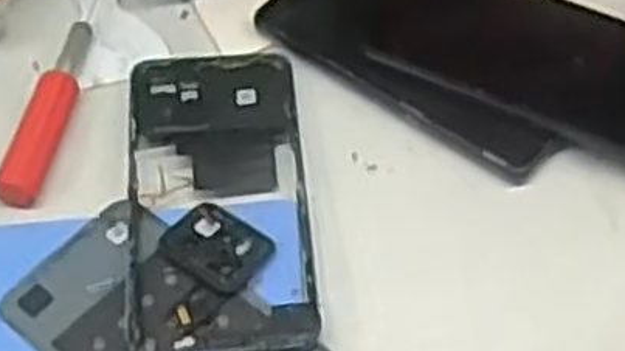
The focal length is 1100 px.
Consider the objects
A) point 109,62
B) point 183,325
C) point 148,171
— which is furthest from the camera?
point 109,62

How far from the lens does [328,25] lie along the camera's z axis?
22.73 inches

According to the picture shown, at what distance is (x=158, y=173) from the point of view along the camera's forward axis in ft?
1.591

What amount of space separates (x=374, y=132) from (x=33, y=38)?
0.179 m

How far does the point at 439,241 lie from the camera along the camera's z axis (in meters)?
0.470

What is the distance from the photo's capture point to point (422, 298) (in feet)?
1.478

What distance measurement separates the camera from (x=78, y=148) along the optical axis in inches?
19.90

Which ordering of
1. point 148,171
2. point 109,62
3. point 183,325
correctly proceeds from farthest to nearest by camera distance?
point 109,62
point 148,171
point 183,325

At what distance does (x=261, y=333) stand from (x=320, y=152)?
0.099 m

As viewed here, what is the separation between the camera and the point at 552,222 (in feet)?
1.540

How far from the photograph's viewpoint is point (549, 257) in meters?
0.458

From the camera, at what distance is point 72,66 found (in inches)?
20.94

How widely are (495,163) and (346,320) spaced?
0.325ft

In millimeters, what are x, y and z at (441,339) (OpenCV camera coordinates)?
(51, 65, 436)

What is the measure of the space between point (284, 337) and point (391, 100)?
0.445ft

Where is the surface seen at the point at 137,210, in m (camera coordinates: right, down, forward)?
(-0.074, 0.015, 0.472)

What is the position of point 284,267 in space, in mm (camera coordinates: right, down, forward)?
(-11, 38, 451)

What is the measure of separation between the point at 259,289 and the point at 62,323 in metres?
0.079

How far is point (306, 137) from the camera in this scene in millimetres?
500

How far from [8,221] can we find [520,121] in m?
0.229

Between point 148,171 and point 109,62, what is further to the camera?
point 109,62

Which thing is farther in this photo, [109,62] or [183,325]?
[109,62]

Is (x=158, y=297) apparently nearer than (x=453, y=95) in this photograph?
Yes
